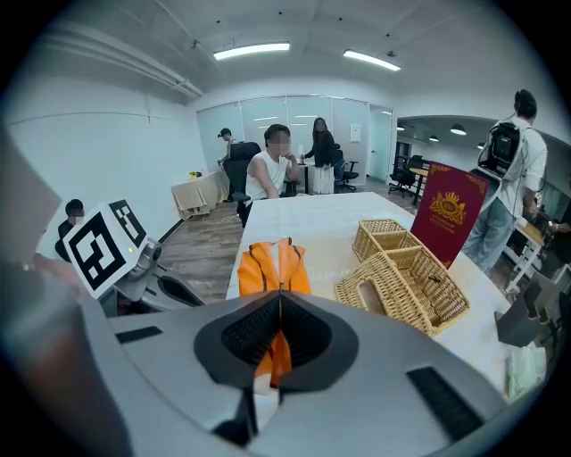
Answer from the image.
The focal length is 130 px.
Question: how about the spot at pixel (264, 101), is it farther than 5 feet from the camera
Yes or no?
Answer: Yes.

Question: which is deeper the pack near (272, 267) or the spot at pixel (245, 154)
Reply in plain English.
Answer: Of the two, the pack near (272, 267) and the spot at pixel (245, 154), the farther is the spot at pixel (245, 154).

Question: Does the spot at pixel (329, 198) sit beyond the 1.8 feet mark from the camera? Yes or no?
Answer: Yes.

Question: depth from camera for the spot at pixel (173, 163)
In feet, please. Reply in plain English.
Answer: The range from the camera to the spot at pixel (173, 163) is 6.8 feet.

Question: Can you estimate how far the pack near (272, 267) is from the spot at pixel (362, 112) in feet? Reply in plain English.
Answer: Straight-line distance, the spot at pixel (362, 112) to the pack near (272, 267): 14.7 feet.

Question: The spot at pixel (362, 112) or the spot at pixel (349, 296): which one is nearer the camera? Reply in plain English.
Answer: Of the two, the spot at pixel (362, 112) and the spot at pixel (349, 296), the one nearest the camera is the spot at pixel (349, 296).

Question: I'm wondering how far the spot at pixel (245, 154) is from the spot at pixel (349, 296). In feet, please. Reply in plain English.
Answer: Measured point to point, the spot at pixel (349, 296) and the spot at pixel (245, 154) are 4.8 feet apart.

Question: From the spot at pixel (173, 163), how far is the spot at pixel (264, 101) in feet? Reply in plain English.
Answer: The distance separating the spot at pixel (173, 163) and the spot at pixel (264, 101) is roughly 8.0 feet.

